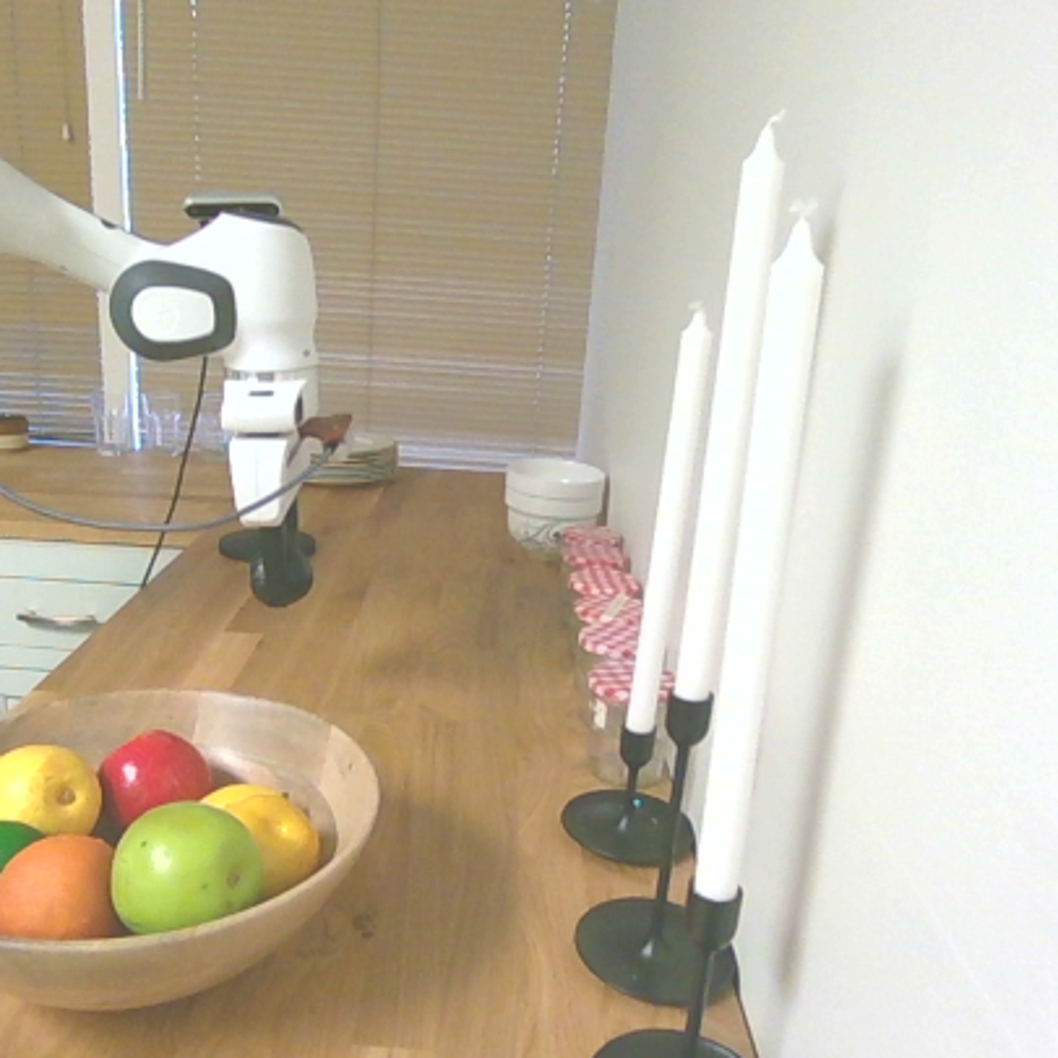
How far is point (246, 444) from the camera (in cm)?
86.1
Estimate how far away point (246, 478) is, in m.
0.862
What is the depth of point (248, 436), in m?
0.867
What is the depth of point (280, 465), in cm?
85.9
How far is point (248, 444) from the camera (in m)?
0.861
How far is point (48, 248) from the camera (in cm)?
93.8
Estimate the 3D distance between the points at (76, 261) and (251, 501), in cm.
30.1
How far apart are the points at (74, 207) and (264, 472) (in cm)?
32.2
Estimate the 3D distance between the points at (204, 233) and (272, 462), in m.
0.202
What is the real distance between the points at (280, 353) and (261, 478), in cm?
11.3
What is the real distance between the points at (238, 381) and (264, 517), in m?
0.125
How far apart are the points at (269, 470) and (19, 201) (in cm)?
33.2
